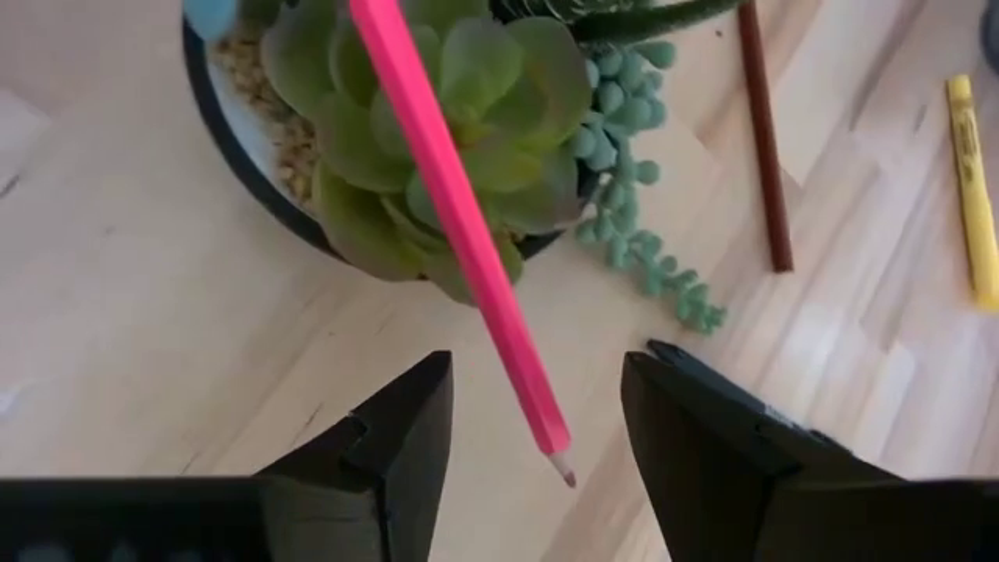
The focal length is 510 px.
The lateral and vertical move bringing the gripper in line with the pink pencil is 1.6 centimeters to the left and 3.3 centimeters up.
